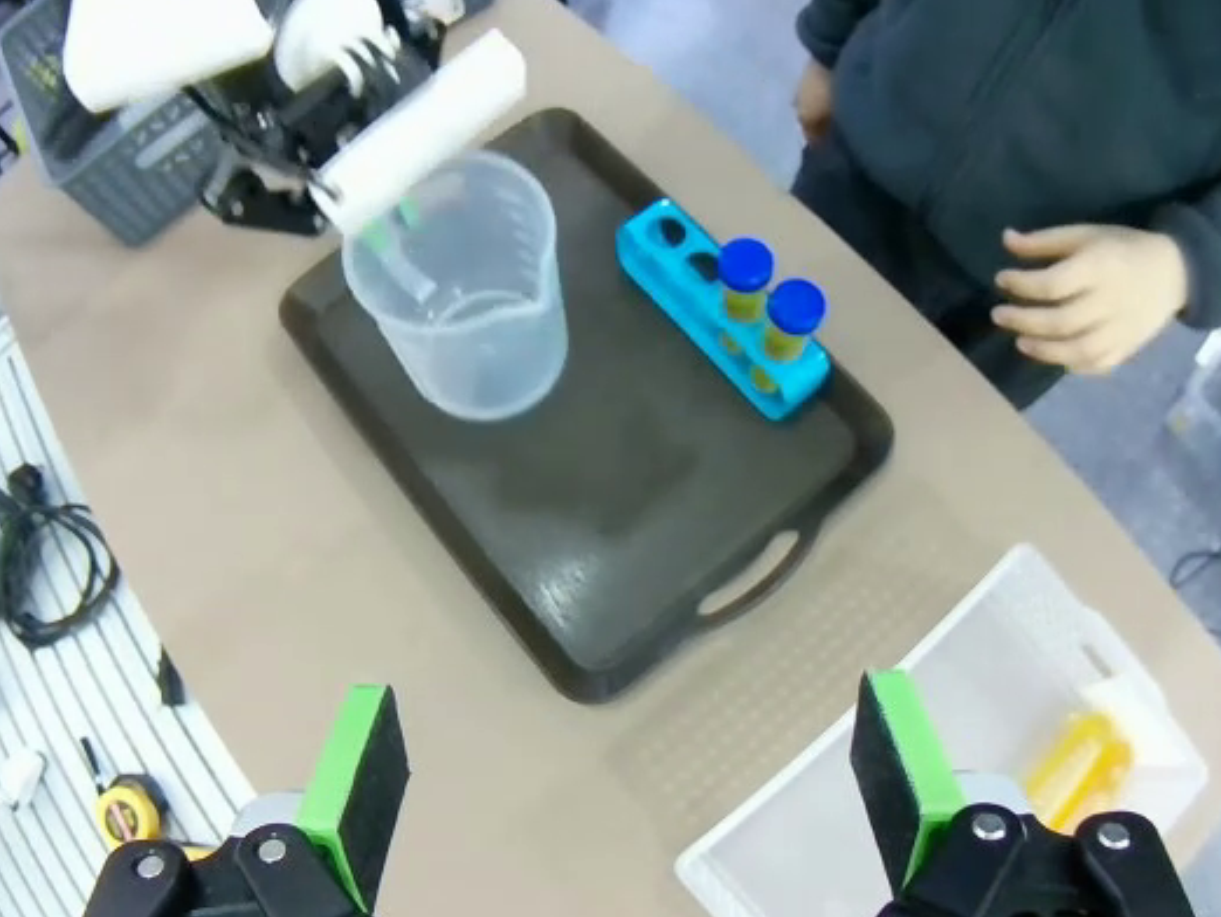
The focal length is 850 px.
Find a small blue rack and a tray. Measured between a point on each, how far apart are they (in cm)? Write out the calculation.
Small blue rack: at (665, 246), depth ≈ 59.8 cm
Tray: at (602, 511), depth ≈ 57.4 cm
Offset across the image ≈ 19.3 cm
Depth offset = 59.8 - 57.4 = 2.4 cm
Total distance = sqrt(offset across the image^2 + depth offset^2) = sqrt(19.3^2 + 2.4^2) = 19.4 cm
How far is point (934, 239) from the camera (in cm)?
65.8
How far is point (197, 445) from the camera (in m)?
0.609
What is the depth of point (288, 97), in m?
0.240
